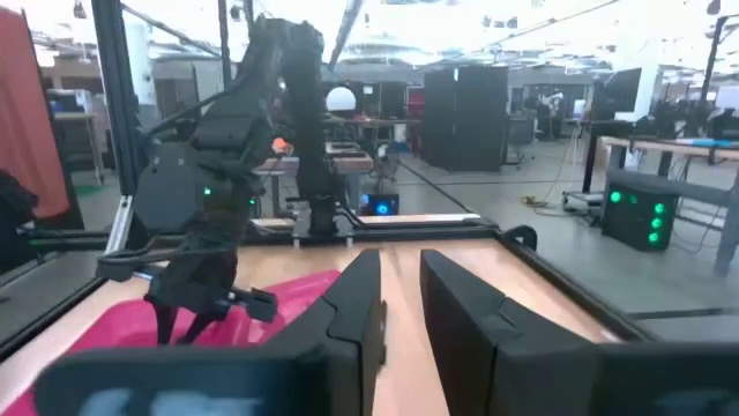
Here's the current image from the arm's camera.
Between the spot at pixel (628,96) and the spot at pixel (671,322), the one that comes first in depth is the spot at pixel (671,322).
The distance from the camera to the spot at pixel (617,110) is three hundred eighty-nine centimetres.
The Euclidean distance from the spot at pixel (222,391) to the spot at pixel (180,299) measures thirty-seven centimetres.
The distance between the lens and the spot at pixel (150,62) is four hundred twelve centimetres.
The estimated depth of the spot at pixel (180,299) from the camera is thirty-six centimetres.
